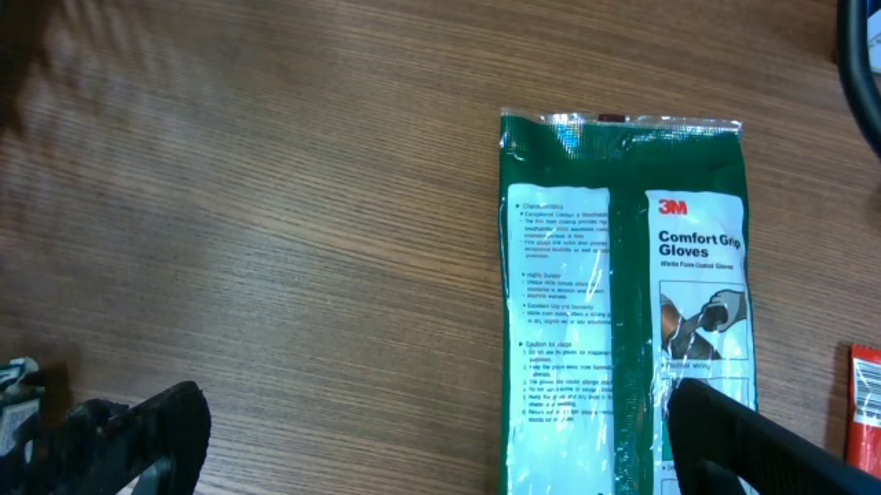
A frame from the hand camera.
Would a line sliding down from the top of the photo reach the package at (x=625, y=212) before the red snack packet at (x=858, y=440)?
A. yes
B. no
Answer: A
If the red snack packet at (x=858, y=440) were in the middle of the frame, which direction, left or right, would the camera turn to put the package there instead?
A. left
B. right
Answer: A
False or true: from the camera, it is false that the red snack packet at (x=858, y=440) is right of the package?
A. false
B. true
Answer: A
